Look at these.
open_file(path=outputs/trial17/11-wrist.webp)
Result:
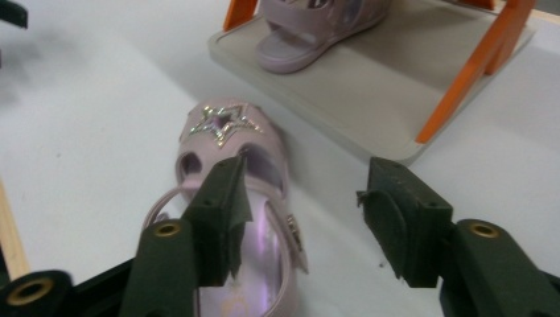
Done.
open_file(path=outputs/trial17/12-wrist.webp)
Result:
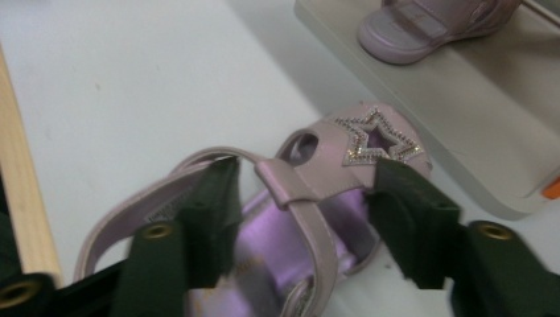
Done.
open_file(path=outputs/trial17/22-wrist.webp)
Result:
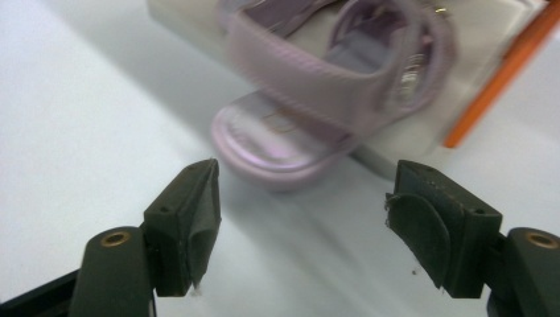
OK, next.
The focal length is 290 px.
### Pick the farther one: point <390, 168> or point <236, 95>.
It's point <236, 95>.

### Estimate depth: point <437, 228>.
About 7.6 cm from the camera.

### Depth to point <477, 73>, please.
I'd say 19.6 cm.

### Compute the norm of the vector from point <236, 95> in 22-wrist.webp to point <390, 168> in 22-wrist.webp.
They're about 10.0 cm apart.

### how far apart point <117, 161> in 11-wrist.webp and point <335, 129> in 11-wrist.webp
That's roughly 17.2 cm.

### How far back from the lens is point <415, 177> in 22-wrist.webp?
I'd say 8.7 cm.

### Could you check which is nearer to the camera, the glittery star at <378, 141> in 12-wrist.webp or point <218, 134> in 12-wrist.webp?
The glittery star at <378, 141> in 12-wrist.webp sits closer.

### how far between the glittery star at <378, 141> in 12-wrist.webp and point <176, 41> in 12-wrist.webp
It's about 16.4 cm.

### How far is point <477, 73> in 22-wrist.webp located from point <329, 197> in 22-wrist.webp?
I get 14.6 cm.

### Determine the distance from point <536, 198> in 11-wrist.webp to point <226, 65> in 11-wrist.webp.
Around 27.1 cm.

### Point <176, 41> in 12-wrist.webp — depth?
Estimated at 20.7 cm.

